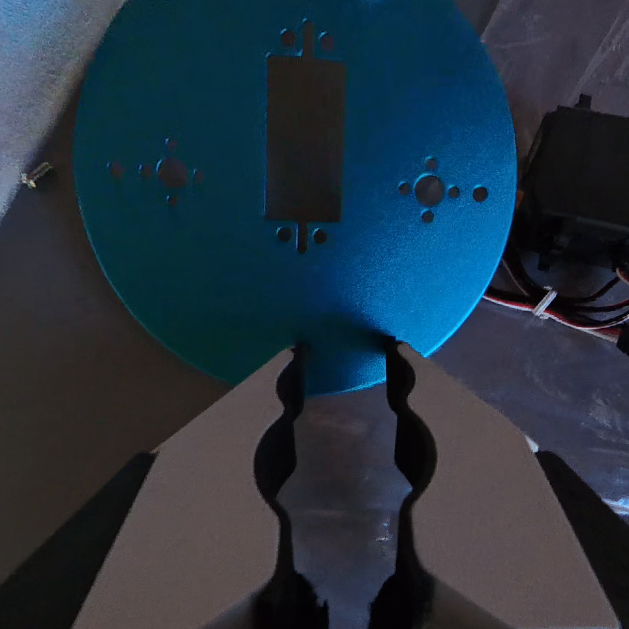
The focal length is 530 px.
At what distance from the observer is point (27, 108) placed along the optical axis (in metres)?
0.200

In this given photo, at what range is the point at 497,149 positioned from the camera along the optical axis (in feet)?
0.491

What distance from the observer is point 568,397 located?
0.493 ft

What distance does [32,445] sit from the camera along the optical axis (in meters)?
0.158

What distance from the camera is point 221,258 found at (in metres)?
0.151

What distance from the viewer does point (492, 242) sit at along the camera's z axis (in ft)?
0.486

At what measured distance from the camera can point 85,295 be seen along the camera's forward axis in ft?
0.575

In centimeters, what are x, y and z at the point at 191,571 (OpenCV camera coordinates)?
(-1.7, 3.6, 6.9)

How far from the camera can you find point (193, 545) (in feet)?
0.241

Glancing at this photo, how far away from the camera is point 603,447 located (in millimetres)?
144
